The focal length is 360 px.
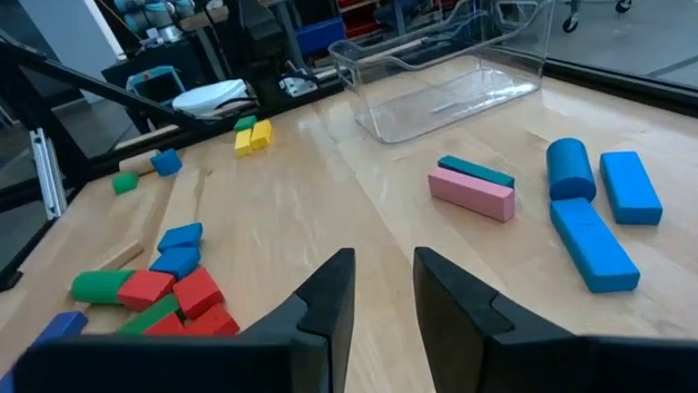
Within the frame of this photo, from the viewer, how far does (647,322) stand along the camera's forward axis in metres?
0.193

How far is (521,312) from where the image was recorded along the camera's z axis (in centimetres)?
6.6

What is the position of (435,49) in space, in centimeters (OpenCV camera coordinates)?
(16.1, -27.2, 66.8)

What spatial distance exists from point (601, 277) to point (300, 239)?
23.1cm

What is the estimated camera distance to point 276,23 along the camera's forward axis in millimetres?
595

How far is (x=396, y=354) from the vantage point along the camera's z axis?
0.217m

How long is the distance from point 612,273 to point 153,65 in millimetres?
2560

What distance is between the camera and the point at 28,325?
0.336 m

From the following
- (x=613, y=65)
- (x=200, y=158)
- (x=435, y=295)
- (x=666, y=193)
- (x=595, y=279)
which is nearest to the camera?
(x=435, y=295)

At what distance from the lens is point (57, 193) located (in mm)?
549

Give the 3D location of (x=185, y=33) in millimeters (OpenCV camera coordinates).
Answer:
(-1026, -1018, 2255)

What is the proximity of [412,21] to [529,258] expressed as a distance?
11.336 feet

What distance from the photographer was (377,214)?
336 millimetres

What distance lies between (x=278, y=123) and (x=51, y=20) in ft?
15.026

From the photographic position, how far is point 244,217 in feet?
1.291

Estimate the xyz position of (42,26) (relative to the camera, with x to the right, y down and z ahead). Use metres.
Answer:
(-3.153, -1.753, 3.711)

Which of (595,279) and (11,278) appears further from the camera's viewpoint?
(11,278)

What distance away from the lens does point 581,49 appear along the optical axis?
9.303ft

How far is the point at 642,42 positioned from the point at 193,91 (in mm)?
3168

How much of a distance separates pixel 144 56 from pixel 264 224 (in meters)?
2.304

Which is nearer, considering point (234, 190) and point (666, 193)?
point (666, 193)

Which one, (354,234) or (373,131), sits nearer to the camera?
(354,234)

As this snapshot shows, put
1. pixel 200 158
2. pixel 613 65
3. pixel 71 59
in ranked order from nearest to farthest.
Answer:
1. pixel 200 158
2. pixel 613 65
3. pixel 71 59
